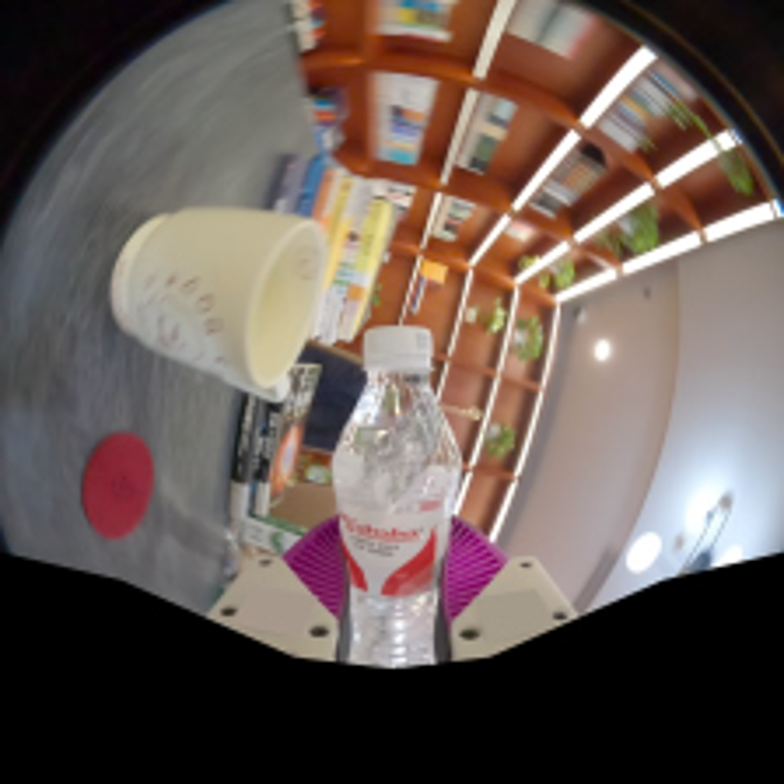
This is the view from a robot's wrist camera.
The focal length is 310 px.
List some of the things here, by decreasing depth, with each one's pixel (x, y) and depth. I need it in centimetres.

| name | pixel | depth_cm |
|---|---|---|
| green potted plant | [498, 435] | 239.1 |
| green potted plant | [495, 320] | 237.2 |
| green potted plant | [526, 330] | 234.8 |
| green potted plant | [561, 271] | 190.7 |
| book | [379, 218] | 34.3 |
| book | [316, 169] | 24.9 |
| book | [295, 173] | 23.9 |

